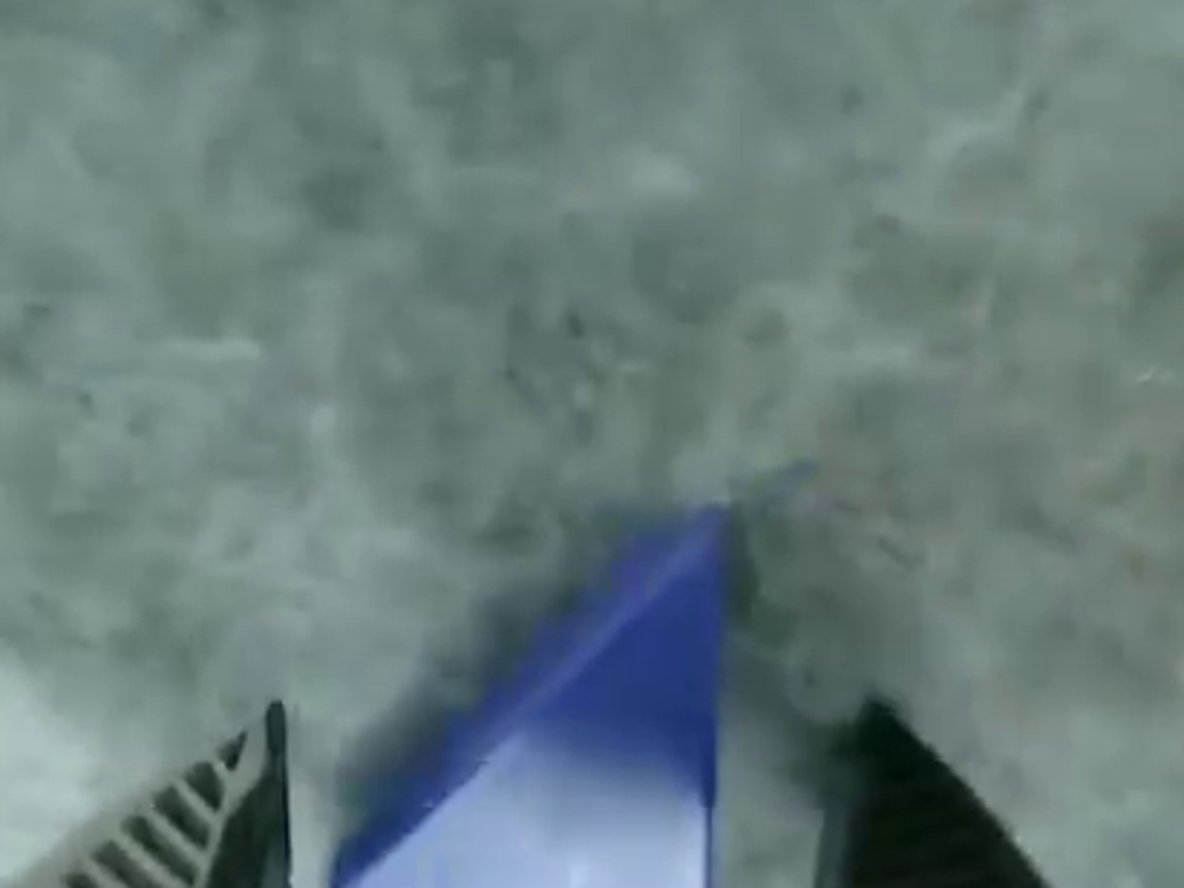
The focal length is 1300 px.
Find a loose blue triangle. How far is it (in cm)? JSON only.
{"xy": [577, 866], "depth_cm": 12.0}
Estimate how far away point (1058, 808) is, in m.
0.13
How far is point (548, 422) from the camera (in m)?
0.12
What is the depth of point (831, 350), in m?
0.11
